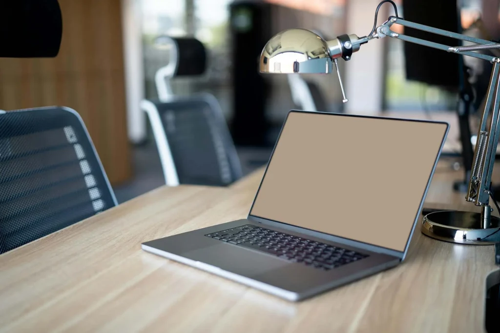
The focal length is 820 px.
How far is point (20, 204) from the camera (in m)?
1.63
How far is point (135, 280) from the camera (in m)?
1.24
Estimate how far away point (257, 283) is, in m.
1.20
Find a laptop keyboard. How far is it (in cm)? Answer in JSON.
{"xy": [289, 247], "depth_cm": 133.0}
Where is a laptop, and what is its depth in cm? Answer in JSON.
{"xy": [322, 205], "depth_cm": 142.9}
